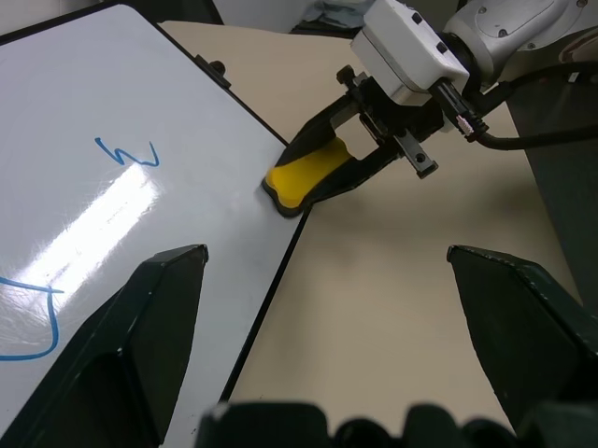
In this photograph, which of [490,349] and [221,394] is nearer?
[490,349]

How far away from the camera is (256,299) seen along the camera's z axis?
217mm

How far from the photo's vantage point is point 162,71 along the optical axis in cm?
25.2

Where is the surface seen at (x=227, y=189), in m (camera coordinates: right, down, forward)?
(-0.047, -0.024, 0.240)

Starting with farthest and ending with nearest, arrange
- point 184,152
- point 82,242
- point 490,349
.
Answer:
1. point 184,152
2. point 82,242
3. point 490,349

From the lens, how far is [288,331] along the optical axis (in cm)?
23.4

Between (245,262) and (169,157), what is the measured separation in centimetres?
7.8

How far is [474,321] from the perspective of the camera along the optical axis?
9.0 cm

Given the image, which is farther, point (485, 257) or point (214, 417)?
point (485, 257)

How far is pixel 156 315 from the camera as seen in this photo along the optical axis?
6.8 cm

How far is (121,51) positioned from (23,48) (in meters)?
0.06

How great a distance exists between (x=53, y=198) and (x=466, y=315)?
177 mm

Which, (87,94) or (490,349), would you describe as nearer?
(490,349)

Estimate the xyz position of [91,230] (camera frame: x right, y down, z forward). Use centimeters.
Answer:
(-9.9, 0.2, 17.4)

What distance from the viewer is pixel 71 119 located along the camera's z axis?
194mm

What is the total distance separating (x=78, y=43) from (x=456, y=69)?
0.705 ft

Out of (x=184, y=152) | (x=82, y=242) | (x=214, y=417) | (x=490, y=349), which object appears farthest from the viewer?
(x=184, y=152)

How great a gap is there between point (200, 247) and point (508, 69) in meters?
0.23

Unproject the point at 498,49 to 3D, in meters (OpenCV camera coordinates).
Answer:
(0.115, -0.102, 0.212)

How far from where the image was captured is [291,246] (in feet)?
0.83

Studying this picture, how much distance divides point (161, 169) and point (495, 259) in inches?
7.35

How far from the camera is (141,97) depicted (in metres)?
0.23

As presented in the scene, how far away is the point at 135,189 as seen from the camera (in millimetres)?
198
